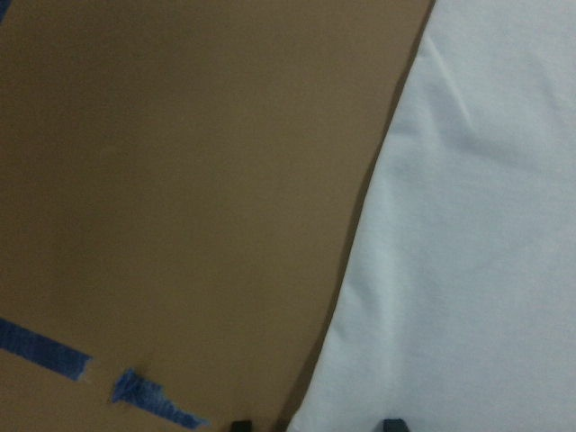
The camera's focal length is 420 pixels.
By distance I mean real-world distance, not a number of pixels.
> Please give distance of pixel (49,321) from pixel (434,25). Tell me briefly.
approx 0.188m
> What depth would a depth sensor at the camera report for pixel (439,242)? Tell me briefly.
It's about 0.157m away.
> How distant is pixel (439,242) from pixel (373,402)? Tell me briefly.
They're about 0.064m apart.
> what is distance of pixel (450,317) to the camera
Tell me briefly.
Pixel (450,317) sits about 0.155m away.
